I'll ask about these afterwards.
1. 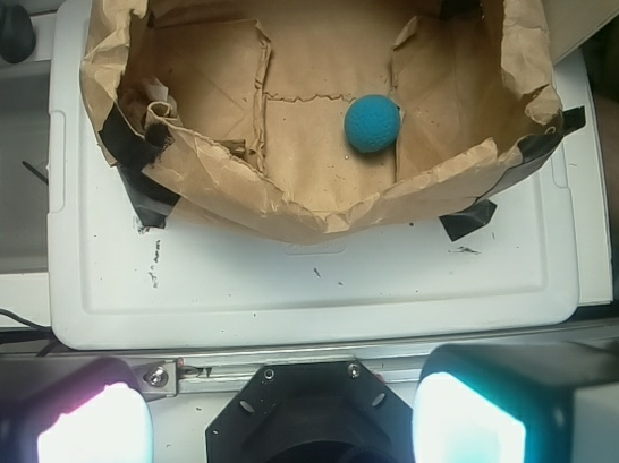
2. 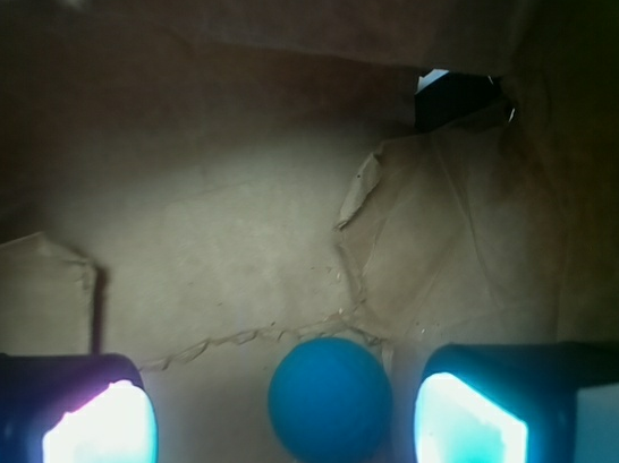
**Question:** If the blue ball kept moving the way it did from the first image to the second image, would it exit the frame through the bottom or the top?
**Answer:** the bottom

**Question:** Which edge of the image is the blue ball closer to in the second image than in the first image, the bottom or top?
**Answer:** bottom

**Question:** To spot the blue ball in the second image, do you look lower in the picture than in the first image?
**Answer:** yes

